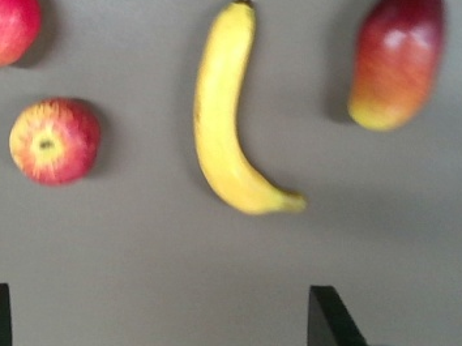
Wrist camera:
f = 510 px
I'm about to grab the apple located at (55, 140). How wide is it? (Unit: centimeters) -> 7.2cm
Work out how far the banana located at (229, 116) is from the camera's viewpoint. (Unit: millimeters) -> 422mm
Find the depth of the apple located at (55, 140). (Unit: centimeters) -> 40.6cm
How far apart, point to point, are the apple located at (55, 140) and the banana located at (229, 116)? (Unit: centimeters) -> 14.2cm
